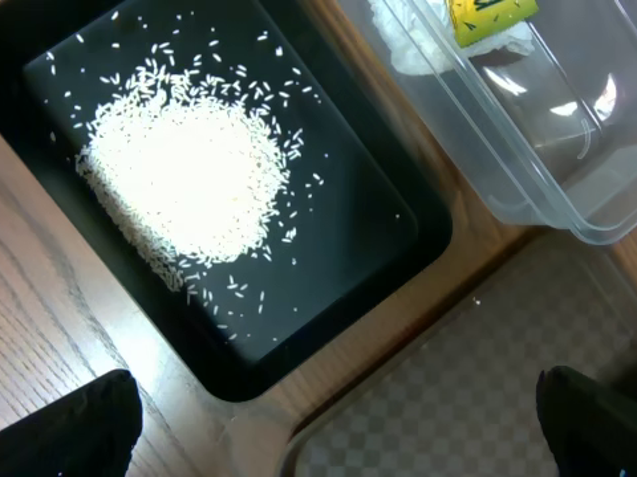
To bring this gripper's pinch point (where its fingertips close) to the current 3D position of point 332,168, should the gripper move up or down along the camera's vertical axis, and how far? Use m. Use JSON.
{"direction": "up", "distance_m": 0.083}

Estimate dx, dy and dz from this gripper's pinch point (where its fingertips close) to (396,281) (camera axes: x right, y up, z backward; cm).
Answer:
(5.1, 0.4, -20.2)

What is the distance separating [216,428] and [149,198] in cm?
16.4

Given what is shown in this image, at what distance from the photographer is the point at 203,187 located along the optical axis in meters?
0.295

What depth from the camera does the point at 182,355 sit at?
10.77 inches

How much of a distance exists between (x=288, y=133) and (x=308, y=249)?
82 millimetres

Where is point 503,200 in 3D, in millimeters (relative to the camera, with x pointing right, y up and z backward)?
(124, 25, -282)

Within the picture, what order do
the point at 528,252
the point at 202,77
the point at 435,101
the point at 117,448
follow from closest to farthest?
the point at 117,448 → the point at 435,101 → the point at 202,77 → the point at 528,252

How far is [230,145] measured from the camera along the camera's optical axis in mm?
297

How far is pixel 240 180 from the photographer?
0.297 metres

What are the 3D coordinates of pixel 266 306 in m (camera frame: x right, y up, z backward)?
(-0.036, -0.047, -0.299)

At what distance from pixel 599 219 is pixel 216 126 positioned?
24.2 cm

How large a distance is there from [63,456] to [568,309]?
34.1 cm

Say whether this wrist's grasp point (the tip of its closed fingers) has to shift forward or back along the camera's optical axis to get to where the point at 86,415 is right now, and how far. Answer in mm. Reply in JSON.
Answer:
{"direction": "back", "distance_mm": 17}

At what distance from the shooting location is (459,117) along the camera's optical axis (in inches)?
10.03

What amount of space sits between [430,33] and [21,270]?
29.0 cm

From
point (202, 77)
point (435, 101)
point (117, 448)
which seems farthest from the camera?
point (202, 77)

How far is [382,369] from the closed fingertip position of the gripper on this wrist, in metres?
0.224

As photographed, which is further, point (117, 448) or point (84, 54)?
point (84, 54)

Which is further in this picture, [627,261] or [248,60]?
[627,261]

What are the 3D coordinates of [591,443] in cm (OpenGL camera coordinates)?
(5.0, -3.8, -7.6)

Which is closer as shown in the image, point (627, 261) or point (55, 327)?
point (55, 327)

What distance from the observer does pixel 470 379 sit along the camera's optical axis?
1.025ft

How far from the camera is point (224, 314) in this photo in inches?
11.65

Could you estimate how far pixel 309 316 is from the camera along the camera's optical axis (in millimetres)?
301

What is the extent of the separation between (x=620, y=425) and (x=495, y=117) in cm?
18.2

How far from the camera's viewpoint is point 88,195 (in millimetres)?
289
